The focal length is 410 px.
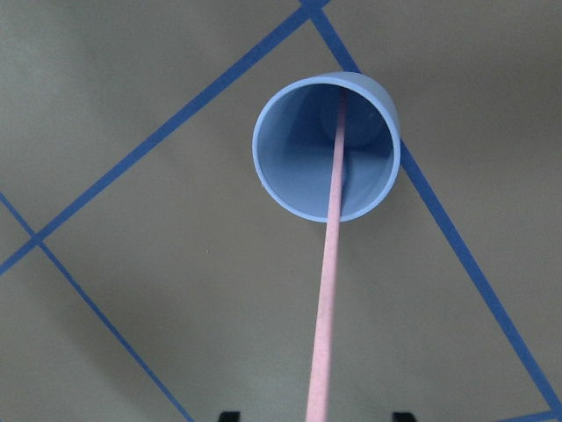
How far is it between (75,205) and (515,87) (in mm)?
411

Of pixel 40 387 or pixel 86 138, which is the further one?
pixel 40 387

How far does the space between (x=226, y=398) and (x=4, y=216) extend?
13.20 inches

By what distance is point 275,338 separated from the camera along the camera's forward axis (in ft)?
1.368

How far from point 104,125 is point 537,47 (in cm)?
34.6

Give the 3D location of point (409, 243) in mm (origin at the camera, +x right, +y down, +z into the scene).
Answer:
(104, 27, 330)

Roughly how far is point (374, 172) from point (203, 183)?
170 millimetres

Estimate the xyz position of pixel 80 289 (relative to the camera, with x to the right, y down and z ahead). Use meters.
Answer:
(-0.240, 0.095, 0.482)

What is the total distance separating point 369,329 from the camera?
0.376m

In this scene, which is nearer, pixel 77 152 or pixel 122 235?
pixel 77 152

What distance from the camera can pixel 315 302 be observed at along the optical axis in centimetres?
38.3

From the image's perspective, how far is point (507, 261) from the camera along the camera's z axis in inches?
12.23

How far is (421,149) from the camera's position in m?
0.297

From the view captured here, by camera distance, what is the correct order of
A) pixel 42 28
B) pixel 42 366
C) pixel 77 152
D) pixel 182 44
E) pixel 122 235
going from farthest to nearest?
pixel 42 366, pixel 122 235, pixel 77 152, pixel 42 28, pixel 182 44

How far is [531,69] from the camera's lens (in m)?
0.256

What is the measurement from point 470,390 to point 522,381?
44 mm

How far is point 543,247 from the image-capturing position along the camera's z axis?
0.979 feet

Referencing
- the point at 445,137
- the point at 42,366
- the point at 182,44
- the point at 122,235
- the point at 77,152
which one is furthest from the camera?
the point at 42,366

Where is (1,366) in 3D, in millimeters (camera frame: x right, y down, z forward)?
(-426, 237, 613)

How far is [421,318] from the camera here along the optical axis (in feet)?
1.162

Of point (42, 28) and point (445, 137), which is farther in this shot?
point (42, 28)

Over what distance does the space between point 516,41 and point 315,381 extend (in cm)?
24.2

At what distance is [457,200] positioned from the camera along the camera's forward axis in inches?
11.96
